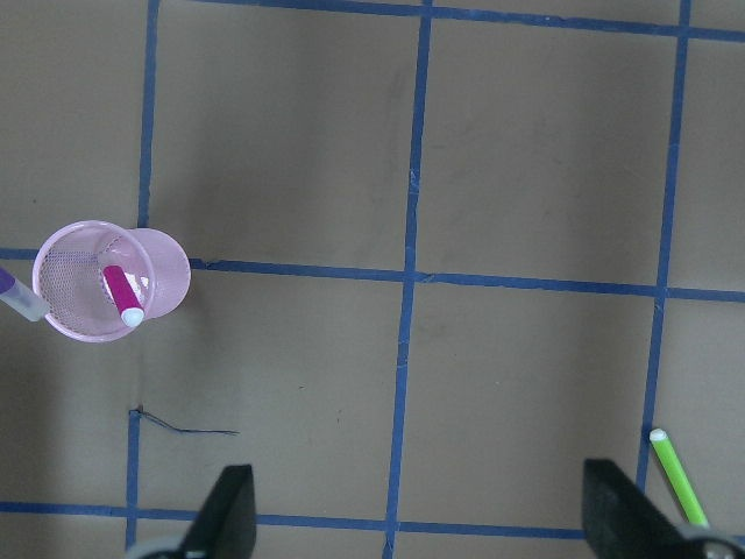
Relative to my gripper, is the green pen near (660, 441) on the left or the right?
Right
Which way should you move, and how far in each direction, so you point directly at the pink pen near (125, 299) (inches)?
7.7 inches to the left and 0.6 inches up
What's the depth to the green pen near (660, 441) (inches)?
About 20.0 inches
the depth at the pink pen near (125, 299) (inches)?
About 15.7 inches
